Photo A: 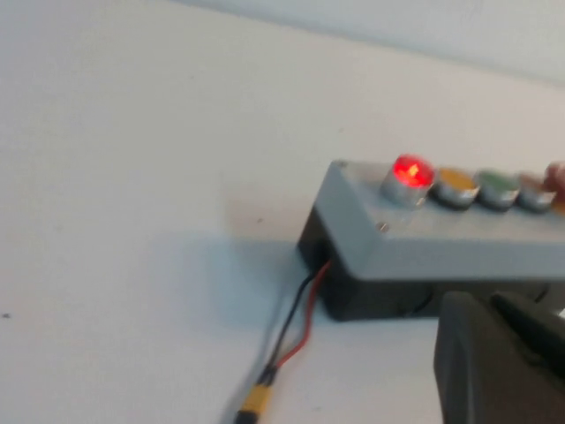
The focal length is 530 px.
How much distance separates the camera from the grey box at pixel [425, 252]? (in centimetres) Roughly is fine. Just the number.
30
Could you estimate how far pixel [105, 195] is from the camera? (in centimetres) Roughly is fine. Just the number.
36
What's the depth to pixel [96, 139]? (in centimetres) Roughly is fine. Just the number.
41
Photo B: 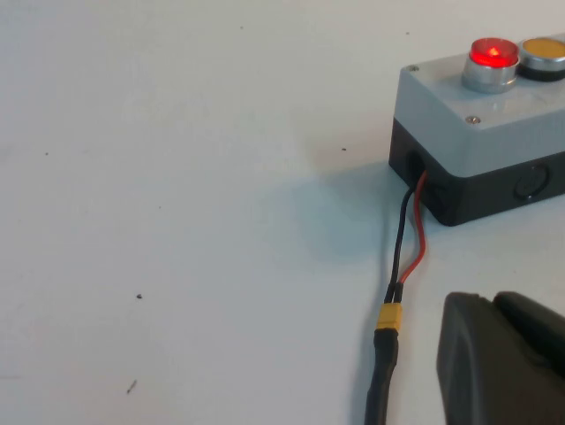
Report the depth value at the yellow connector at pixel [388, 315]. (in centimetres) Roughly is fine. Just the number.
26
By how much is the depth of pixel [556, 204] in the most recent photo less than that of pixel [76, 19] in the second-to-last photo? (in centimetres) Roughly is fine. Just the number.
28
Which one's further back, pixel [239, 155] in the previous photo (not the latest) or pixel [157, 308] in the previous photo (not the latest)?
pixel [239, 155] in the previous photo (not the latest)
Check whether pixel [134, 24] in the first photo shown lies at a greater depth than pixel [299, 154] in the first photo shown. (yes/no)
Yes.
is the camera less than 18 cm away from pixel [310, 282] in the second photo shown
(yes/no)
No.
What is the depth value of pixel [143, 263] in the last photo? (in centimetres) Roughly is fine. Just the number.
30
